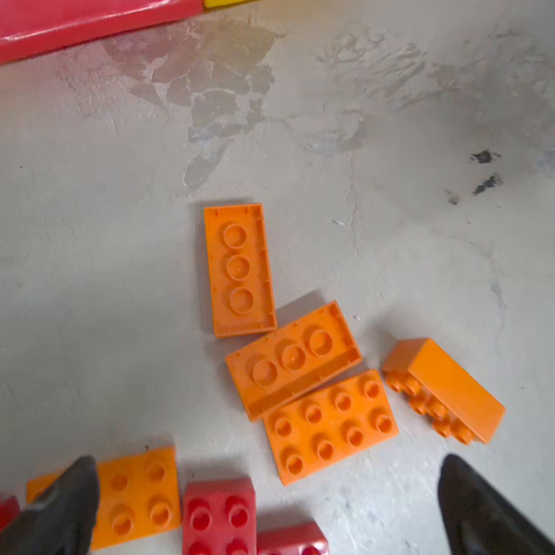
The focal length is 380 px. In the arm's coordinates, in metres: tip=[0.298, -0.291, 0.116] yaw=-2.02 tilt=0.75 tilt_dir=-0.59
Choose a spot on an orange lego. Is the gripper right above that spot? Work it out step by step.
Orange lego: at (139, 481)
Where the gripper would land: (237, 421)
Gap right in the image: about -0.044 m
Gap up in the image: about -0.021 m
Image right, in the arm's axes = (cos(yaw), sin(yaw)) = (cos(-2.02), sin(-2.02)) = (-0.434, -0.901)
Image up, in the arm's axes = (-sin(yaw), cos(yaw)) = (0.901, -0.434)
Move = gap right * image right + gap up * image up = -0.044 * (-0.434, -0.901) + (-0.021) * (0.901, -0.434) = (0.000, 0.049) m
Goal = tip + move = (0.298, -0.291) + (0.000, 0.049) = (0.298, -0.242) m
Length of the move = sqrt(0.000^2 + 0.049^2) = 0.049 m
Lined up (within 0.02 m)? 0.049 >= 0.02, so no
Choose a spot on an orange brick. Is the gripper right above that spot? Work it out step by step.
Orange brick: at (339, 420)
Where the gripper would land: (237, 421)
Gap right in the image: about 0.050 m
Gap up in the image: about 0.000 m
Image right, in the arm's axes = (cos(yaw), sin(yaw)) = (cos(-2.02), sin(-2.02)) = (-0.434, -0.901)
Image up, in the arm's axes = (-sin(yaw), cos(yaw)) = (0.901, -0.434)
Move = gap right * image right + gap up * image up = 0.050 * (-0.434, -0.901) + 0.000 * (0.901, -0.434) = (-0.022, -0.045) m
Goal = tip + move = (0.298, -0.291) + (-0.022, -0.045) = (0.276, -0.336) m
Length of the move = sqrt((-0.022)^2 + (-0.045)^2) = 0.050 m
Lined up (within 0.02 m)? 0.050 >= 0.02, so no
